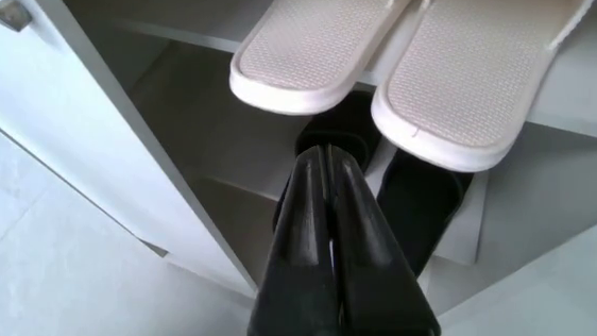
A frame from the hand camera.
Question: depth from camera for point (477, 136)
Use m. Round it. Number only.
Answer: 0.16

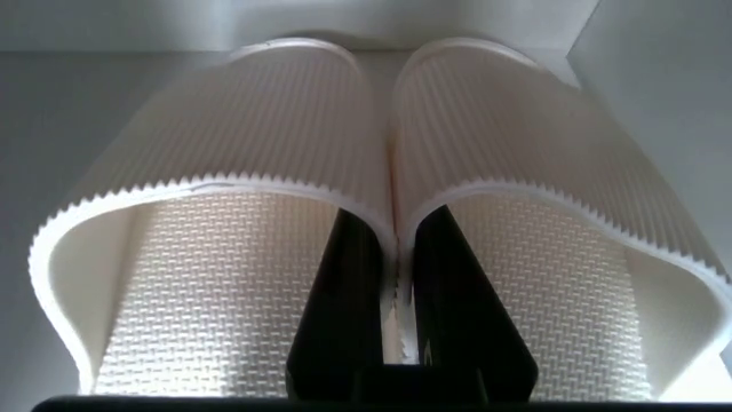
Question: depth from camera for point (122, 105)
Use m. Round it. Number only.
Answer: 0.20

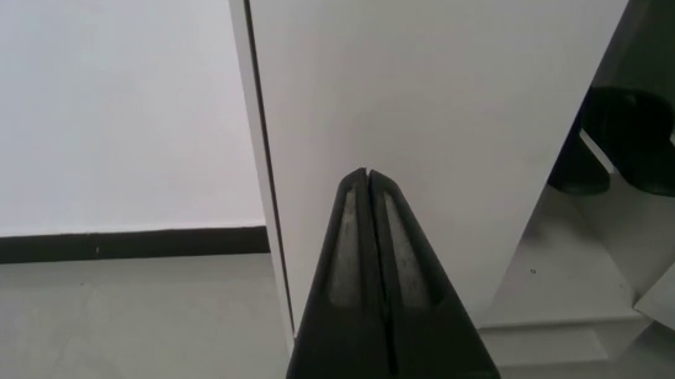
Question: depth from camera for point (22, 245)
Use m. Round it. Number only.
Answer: 0.84

